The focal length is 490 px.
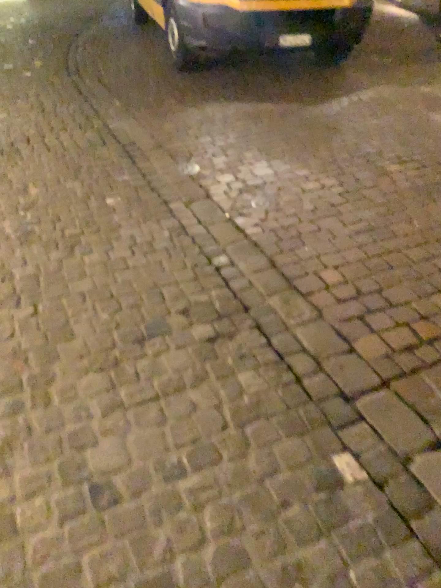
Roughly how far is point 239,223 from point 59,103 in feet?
9.66

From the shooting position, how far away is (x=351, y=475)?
1385mm

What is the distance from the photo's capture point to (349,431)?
151 centimetres

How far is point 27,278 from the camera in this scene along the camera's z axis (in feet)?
7.21

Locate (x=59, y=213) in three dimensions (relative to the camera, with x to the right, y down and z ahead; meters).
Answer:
(-0.89, -0.41, 2.74)

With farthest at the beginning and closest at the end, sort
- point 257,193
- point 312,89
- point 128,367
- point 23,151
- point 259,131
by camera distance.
1. point 312,89
2. point 259,131
3. point 23,151
4. point 257,193
5. point 128,367

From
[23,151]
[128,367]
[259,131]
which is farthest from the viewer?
[259,131]

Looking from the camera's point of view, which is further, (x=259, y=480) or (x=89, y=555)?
(x=259, y=480)

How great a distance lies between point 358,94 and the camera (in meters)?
4.68

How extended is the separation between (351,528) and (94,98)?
15.0 feet

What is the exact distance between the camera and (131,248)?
242cm

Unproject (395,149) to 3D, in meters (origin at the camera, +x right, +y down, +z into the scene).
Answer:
(1.22, -0.96, 3.42)

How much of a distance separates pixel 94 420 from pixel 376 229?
66.4 inches

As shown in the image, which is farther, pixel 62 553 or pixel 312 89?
pixel 312 89

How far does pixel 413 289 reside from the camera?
2.07m

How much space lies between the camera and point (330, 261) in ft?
7.48

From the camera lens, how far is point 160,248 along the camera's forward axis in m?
2.42

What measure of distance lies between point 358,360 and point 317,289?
44 centimetres

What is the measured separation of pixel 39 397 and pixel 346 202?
193 cm

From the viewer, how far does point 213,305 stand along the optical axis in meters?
2.04

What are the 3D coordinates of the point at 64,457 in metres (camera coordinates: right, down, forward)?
(-0.45, 0.49, 1.42)

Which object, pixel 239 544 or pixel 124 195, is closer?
pixel 239 544

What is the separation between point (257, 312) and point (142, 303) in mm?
476
